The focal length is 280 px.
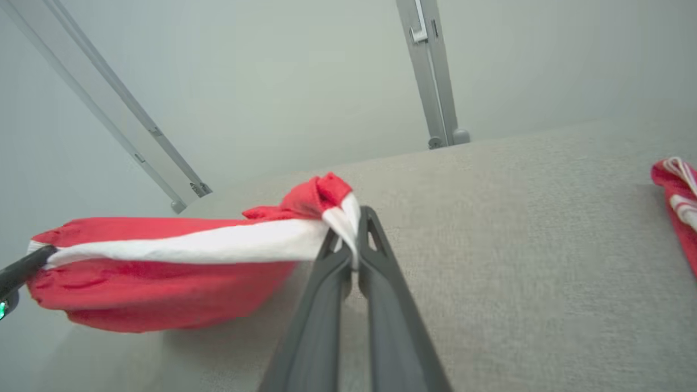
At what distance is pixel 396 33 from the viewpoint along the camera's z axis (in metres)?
0.561

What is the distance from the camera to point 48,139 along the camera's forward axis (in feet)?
2.302

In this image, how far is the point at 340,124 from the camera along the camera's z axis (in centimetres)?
73.4

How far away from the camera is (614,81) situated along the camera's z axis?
0.509m

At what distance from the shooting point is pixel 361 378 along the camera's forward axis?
22.0 cm

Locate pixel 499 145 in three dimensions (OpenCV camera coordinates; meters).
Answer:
(0.203, -0.068, 0.376)

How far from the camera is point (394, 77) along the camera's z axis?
2.038ft

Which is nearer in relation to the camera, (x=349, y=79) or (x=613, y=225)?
(x=613, y=225)

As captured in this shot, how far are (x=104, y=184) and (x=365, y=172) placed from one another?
861 millimetres

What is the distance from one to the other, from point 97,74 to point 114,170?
0.966ft

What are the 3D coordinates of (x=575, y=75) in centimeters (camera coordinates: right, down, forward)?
(43.5, -23.0, 52.2)

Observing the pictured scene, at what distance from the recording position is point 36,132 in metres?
0.679

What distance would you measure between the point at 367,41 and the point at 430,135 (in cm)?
26.3

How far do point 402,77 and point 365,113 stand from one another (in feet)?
0.410

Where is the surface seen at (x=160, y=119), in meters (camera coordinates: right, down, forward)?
(-0.620, -0.251, 0.893)

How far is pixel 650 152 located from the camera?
0.279 metres

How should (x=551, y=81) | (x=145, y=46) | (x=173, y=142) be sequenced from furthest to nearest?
(x=173, y=142) → (x=145, y=46) → (x=551, y=81)

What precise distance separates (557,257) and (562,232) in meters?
0.028

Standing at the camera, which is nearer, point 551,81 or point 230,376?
point 230,376

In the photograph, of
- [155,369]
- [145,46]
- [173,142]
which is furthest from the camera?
[173,142]

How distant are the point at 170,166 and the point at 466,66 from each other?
97.5cm

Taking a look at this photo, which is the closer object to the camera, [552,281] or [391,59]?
[552,281]

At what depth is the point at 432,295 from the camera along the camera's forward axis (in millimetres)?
249
